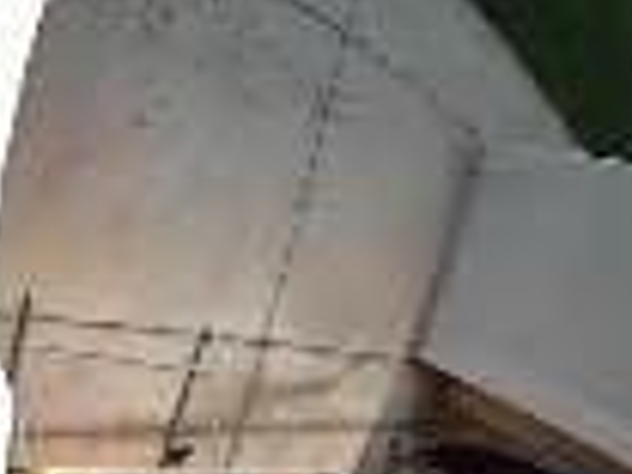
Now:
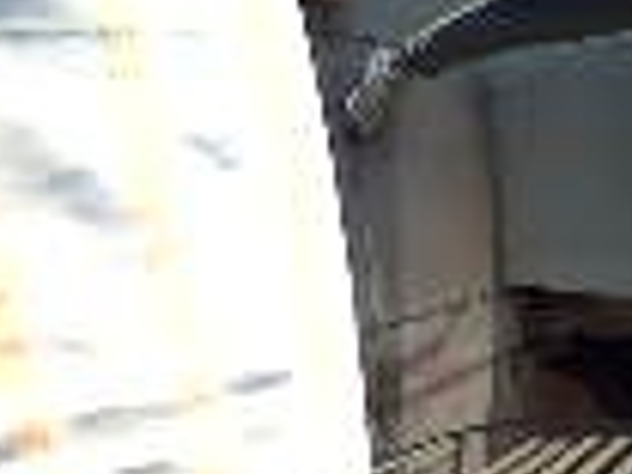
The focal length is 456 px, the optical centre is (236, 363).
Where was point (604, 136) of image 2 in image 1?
[570, 253]
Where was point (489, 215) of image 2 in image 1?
[426, 284]
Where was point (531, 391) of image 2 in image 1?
[402, 469]
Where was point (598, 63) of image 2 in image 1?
[595, 183]
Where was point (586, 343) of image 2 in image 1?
[472, 445]
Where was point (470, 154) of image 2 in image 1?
[433, 217]
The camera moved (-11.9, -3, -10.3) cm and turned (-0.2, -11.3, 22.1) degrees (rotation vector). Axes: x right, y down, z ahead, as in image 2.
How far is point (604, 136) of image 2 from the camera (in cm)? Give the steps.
Same point in image 1: (570, 253)
Lens distortion: too large to triangulate
Depth by eye ≈ 102.1 cm
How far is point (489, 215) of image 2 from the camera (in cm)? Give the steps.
Same point in image 1: (426, 284)
Lens distortion: too large to triangulate
Depth by eye ≈ 138.8 cm
